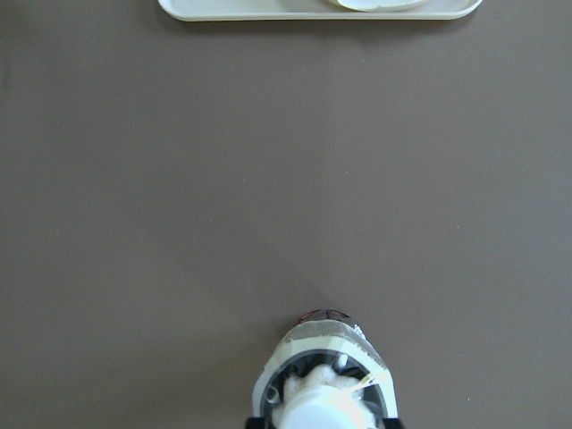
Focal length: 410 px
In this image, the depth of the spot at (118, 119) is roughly 39.6 cm.
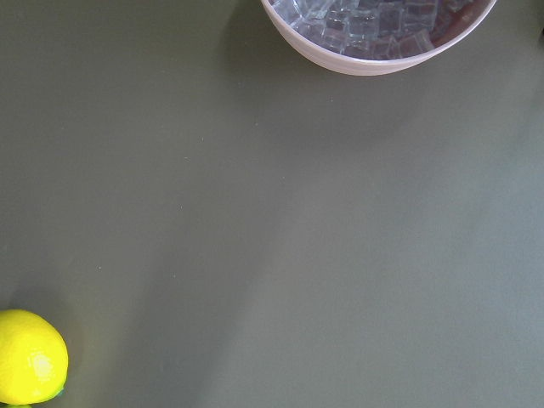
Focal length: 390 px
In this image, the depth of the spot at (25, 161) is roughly 38.3 cm.
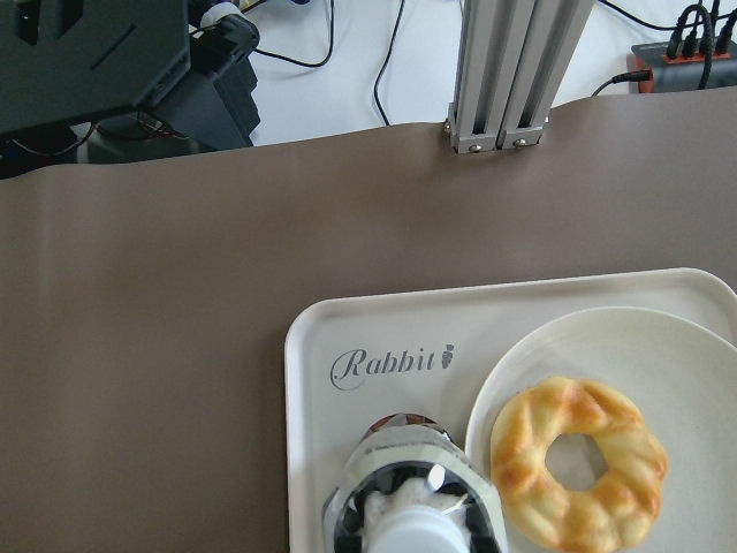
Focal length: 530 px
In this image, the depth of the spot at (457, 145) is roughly 40.6 cm.
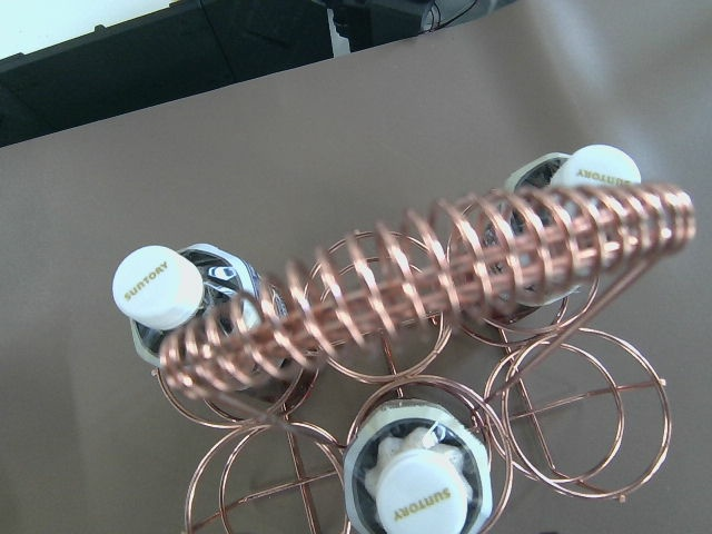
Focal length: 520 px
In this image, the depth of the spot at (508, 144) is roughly 43.4 cm.
